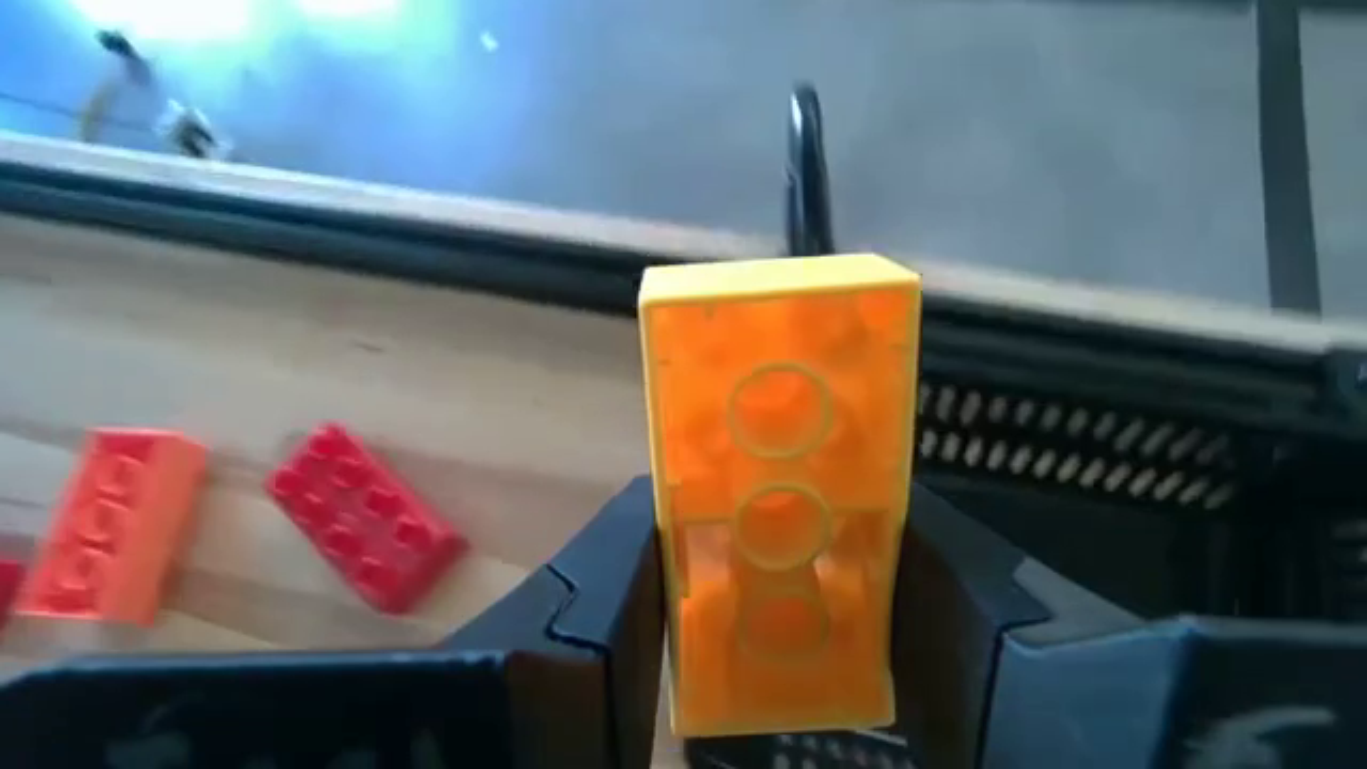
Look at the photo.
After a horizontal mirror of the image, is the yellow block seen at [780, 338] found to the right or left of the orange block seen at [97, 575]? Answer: Left.
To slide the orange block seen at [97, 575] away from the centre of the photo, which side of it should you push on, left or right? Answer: Right.
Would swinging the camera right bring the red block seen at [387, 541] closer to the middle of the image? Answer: No.
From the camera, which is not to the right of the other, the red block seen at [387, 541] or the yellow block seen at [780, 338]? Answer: The red block.
